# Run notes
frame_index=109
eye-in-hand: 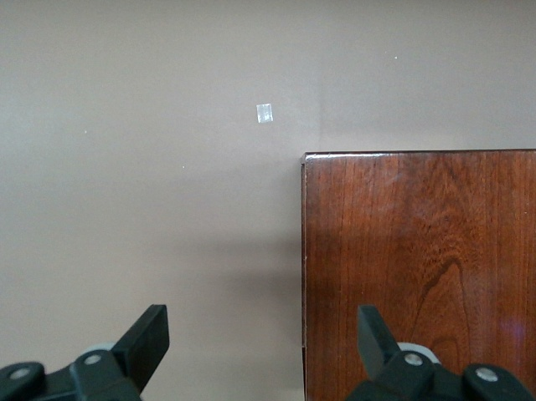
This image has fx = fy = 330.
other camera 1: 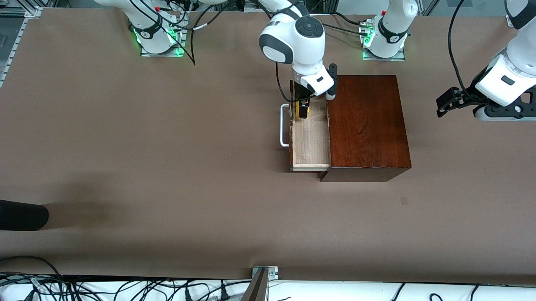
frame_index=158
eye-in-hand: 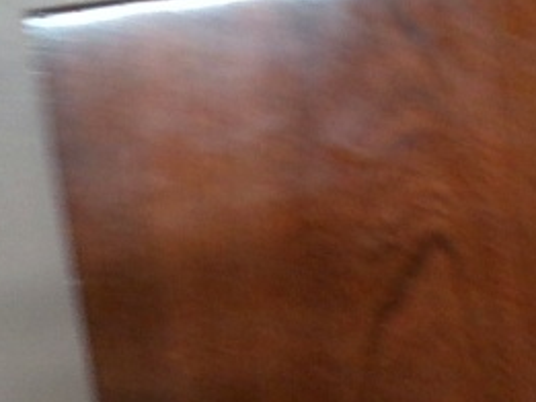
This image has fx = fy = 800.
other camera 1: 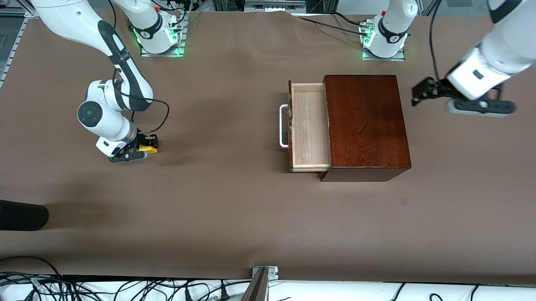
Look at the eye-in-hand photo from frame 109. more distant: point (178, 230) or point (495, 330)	Point (178, 230).
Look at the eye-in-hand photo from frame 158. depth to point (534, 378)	36.5 centimetres.
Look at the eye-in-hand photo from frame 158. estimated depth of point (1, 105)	52.4 centimetres.
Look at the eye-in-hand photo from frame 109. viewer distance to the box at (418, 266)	34.6 centimetres.
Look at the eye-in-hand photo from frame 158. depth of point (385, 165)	34.3 centimetres.
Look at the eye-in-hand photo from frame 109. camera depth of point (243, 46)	53.4 centimetres.
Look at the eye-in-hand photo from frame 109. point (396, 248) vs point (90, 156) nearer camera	Point (396, 248).
